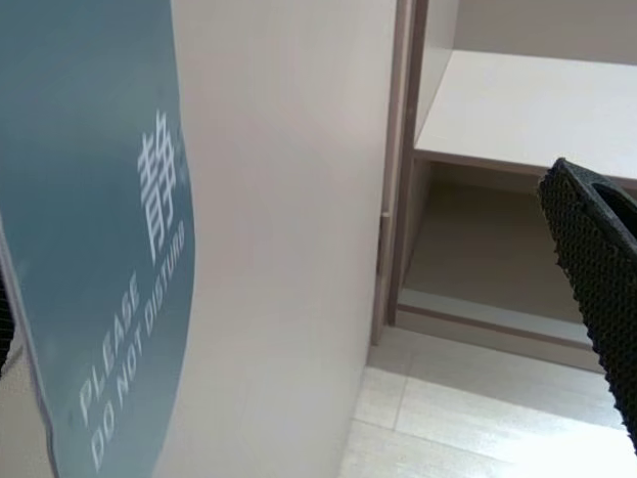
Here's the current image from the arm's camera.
**Question:** When you look at this picture and think about how far things are from the camera, which would you say is nearer, the spot at pixel (63,304) or the spot at pixel (586,23)?
**Answer:** the spot at pixel (63,304)

**Question:** So how far away from us is the spot at pixel (74,438) in this picture?
**Answer:** around 0.101 m

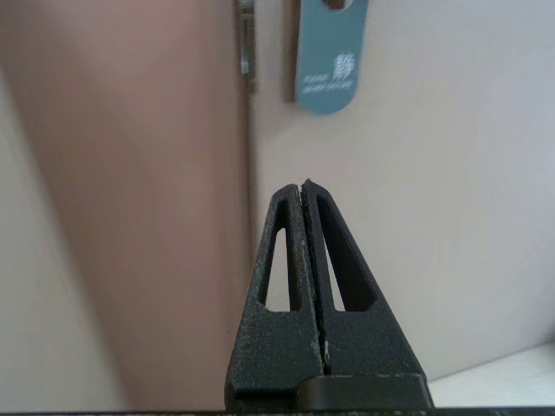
**Question:** When you look at this picture and think about how far things are from the camera, which would you say is nearer, the spot at pixel (422,274) or the sign @ (328,63)?
**Answer:** the sign @ (328,63)

**Question:** So how far away from us is the spot at pixel (284,101) in this picture?
**Answer:** around 0.539 m

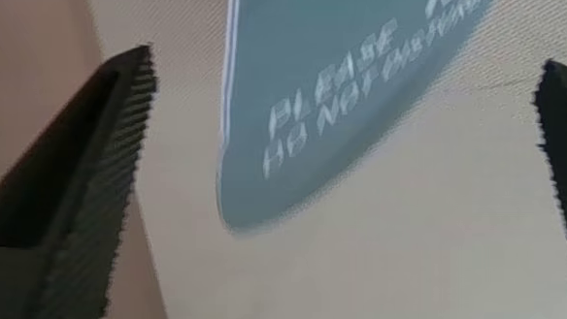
**Question:** When you look at this picture and think about how far things are from the camera, which would you say is nearer, the spot at pixel (512,63) or the spot at pixel (444,238)?
**Answer:** the spot at pixel (512,63)

**Question:** So how far away from us is the spot at pixel (410,207) in this picture?
**Answer:** around 0.256 m

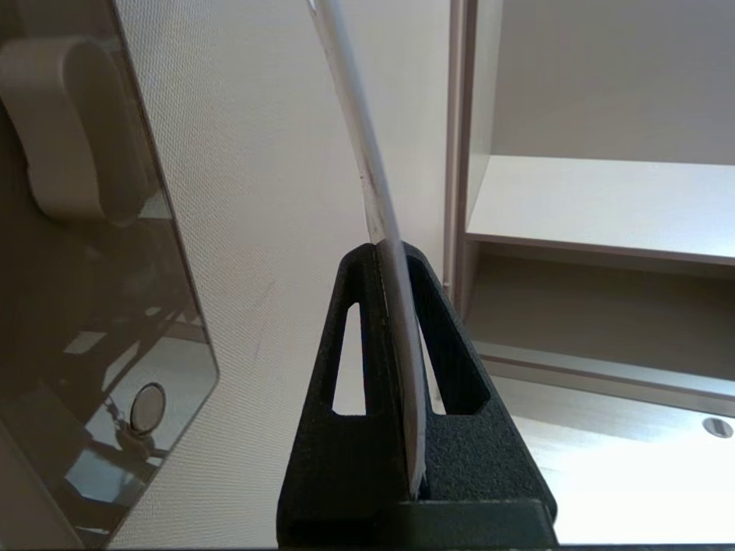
**Question:** When you look at this picture and think about how far things are from the camera, which would you say is nearer, the spot at pixel (148,461) or the spot at pixel (683,173)?
**Answer:** the spot at pixel (148,461)

**Question:** So how far away from us is the spot at pixel (655,236) in this picture?
**Answer:** around 1.152 m

